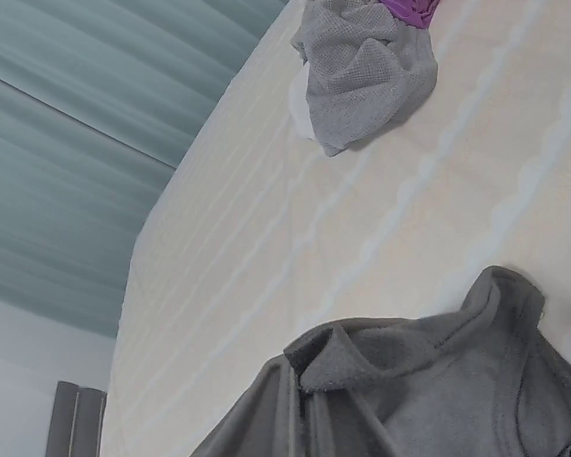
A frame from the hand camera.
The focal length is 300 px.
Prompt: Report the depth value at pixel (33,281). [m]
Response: 1.674m

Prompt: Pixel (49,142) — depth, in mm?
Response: 1244mm

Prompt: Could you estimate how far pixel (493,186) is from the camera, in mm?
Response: 173mm

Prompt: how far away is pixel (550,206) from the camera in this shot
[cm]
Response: 13.9cm

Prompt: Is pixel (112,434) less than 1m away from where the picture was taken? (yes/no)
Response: yes

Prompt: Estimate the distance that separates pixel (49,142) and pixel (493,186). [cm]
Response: 173.6cm

